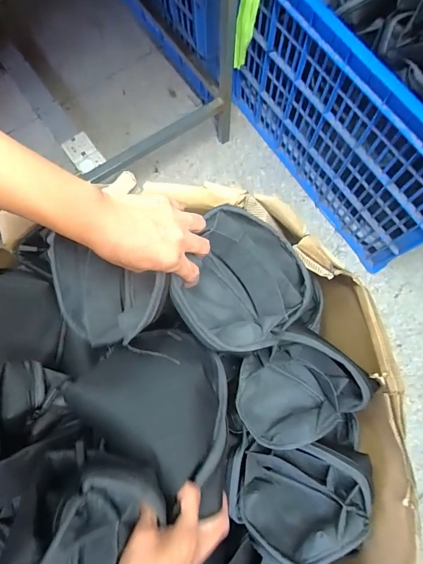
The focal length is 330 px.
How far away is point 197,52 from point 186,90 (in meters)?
0.194

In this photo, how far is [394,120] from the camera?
2.274ft

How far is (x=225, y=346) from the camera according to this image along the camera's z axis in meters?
0.334

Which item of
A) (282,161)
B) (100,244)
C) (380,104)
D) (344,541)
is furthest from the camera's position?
(282,161)

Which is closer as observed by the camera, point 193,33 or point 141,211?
point 141,211

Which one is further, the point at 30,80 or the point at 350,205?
the point at 30,80

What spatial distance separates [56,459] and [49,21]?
1.588 meters

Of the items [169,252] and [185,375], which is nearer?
[169,252]

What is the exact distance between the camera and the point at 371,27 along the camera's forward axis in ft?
2.308

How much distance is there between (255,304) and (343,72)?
25.03 inches

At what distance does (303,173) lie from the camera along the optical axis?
1.145m

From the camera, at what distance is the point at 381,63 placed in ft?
2.153

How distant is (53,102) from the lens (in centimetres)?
119.5

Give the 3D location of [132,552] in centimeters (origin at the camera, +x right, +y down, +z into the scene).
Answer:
(-6.4, 22.2, 27.3)

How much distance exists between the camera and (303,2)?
2.353 ft

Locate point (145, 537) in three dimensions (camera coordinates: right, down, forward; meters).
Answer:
(-0.055, 0.216, 0.281)

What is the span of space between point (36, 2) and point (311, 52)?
3.745ft

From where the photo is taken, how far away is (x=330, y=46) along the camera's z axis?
719 millimetres

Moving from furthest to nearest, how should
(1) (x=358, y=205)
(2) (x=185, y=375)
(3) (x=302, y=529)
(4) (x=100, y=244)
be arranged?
(1) (x=358, y=205)
(3) (x=302, y=529)
(2) (x=185, y=375)
(4) (x=100, y=244)

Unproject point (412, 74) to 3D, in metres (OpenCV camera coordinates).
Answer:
(0.378, -0.389, 0.624)

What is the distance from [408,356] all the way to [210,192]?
36.42 inches

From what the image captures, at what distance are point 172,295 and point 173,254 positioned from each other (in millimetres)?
56

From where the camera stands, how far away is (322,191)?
1.111 meters
